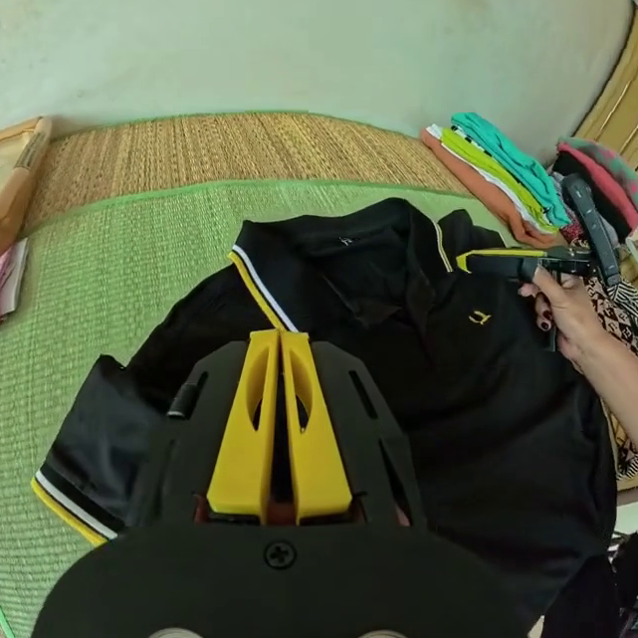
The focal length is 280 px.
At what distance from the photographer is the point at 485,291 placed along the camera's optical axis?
37.8 centimetres

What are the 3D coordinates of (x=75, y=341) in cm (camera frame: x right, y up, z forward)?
(-20.9, -1.5, 18.1)

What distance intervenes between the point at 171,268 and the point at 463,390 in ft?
1.071

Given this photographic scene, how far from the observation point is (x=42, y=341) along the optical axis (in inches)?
6.60

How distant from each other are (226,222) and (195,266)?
71 mm

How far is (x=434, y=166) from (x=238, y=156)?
1.582 feet

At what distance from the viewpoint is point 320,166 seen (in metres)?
0.425

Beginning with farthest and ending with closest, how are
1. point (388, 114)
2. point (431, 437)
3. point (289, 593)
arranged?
point (388, 114) > point (431, 437) > point (289, 593)

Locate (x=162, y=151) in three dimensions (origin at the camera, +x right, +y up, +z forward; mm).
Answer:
(-226, 261, 341)

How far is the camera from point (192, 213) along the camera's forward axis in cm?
29.1

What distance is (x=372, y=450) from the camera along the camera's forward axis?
0.239ft

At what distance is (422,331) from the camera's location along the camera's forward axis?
0.937 feet

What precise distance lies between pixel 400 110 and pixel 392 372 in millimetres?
715

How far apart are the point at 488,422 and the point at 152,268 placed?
38.9 cm

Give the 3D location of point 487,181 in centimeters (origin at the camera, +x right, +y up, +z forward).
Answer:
(40.2, 32.5, 56.0)

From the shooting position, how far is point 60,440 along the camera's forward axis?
0.414 ft

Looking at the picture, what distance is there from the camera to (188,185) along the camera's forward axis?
12.29 inches

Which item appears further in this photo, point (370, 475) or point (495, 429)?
point (495, 429)

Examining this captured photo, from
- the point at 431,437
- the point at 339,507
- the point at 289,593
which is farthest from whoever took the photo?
the point at 431,437

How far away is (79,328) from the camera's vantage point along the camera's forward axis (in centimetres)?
18.8

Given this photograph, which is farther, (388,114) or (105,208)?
(388,114)

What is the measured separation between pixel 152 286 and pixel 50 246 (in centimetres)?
15.0

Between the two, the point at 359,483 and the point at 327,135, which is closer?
the point at 359,483
